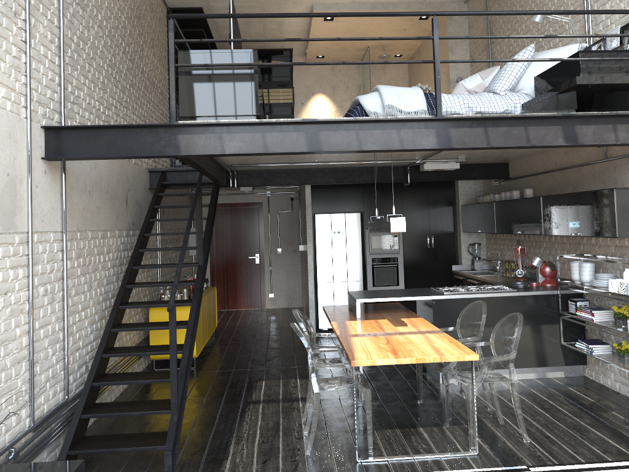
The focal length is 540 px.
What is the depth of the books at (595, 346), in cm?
531.0
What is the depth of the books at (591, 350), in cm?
530.8
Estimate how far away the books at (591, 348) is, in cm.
530.9
